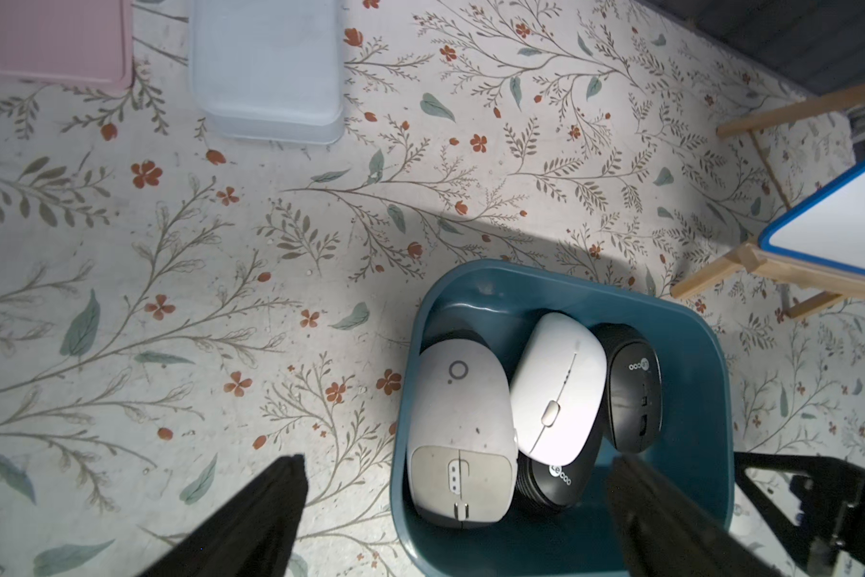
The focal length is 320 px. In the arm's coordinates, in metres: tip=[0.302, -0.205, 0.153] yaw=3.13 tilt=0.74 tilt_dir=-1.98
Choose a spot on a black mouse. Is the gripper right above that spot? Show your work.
Black mouse: at (555, 482)
Spot straight below the gripper: (403, 424)
Gap right in the picture ~ 0.113 m
Gap up in the picture ~ -0.048 m
Picture right, in the arm's axes = (cos(yaw), sin(yaw)) = (cos(3.13), sin(3.13)) = (-1.000, 0.012)
Picture up, in the arm's axes = (-sin(yaw), cos(yaw)) = (-0.012, -1.000)
Move = gap right * picture right + gap up * picture up = 0.113 * (-1.000, 0.012) + (-0.048) * (-0.012, -1.000) = (-0.112, 0.049) m
New position = tip + move = (0.302, -0.205) + (-0.112, 0.049) = (0.190, -0.156) m
Length of the move = sqrt((-0.112)**2 + 0.049**2) = 0.122 m
Lined up (within 0.02 m)? 0.122 >= 0.02, so no
